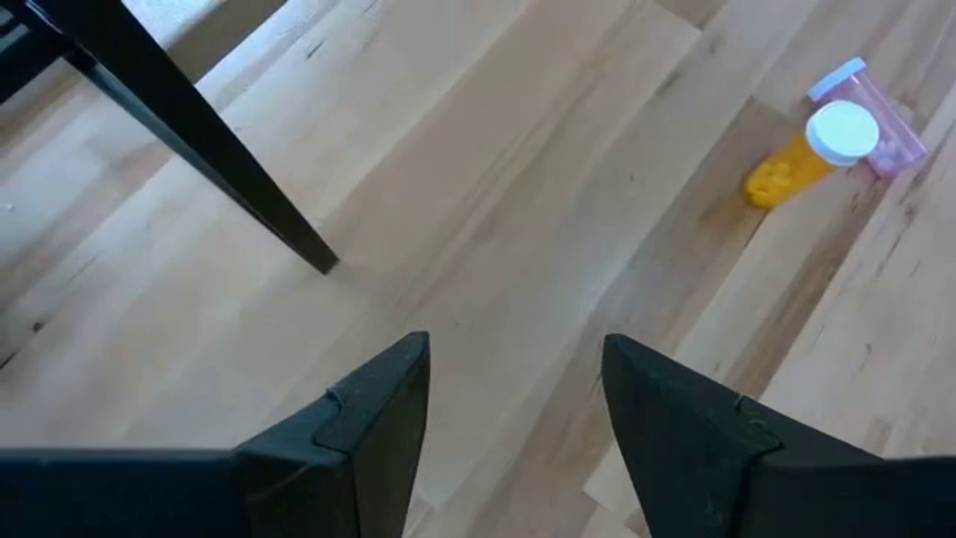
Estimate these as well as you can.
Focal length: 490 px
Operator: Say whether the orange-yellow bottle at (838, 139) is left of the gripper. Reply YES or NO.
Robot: NO
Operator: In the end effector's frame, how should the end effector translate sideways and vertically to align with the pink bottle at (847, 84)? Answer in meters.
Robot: right: 0.186 meters, up: 0.063 meters
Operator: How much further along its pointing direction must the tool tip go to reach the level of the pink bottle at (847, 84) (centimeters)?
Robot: roughly 18.0 centimeters
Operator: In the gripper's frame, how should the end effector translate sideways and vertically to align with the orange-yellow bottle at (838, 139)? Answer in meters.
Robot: right: 0.139 meters, up: 0.039 meters
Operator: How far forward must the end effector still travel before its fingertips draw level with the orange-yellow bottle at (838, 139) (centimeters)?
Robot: roughly 11.2 centimeters
